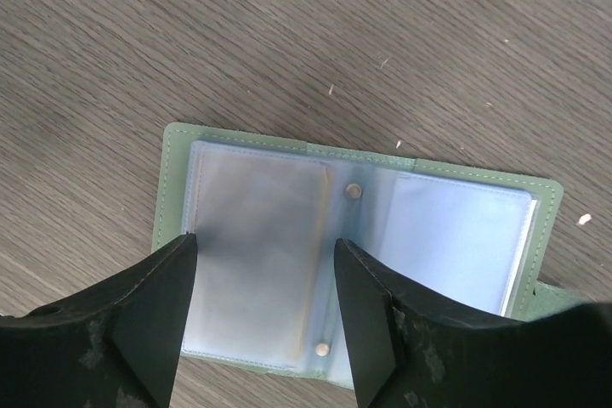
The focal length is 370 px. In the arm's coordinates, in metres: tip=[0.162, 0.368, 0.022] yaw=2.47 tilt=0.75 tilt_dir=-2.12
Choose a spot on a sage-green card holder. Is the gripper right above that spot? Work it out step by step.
Sage-green card holder: pixel (172, 184)
Going straight down, the gripper lands at: (263, 243)
Gap right in the picture ~ -0.039 m
Gap up in the picture ~ 0.024 m
Picture right, in the arm's axes = (cos(yaw), sin(yaw)) = (cos(2.47), sin(2.47)) = (-0.783, 0.622)
Picture up, in the arm's axes = (-sin(yaw), cos(yaw)) = (-0.622, -0.783)
Move = gap right * picture right + gap up * picture up = -0.039 * (-0.783, 0.622) + 0.024 * (-0.622, -0.783) = (0.016, -0.043) m
Target = tip + move = (0.162, 0.368) + (0.016, -0.043) = (0.178, 0.325) m
Length of the move = sqrt(0.016**2 + (-0.043)**2) = 0.046 m
Lined up (within 0.02 m)? 0.046 >= 0.02, so no
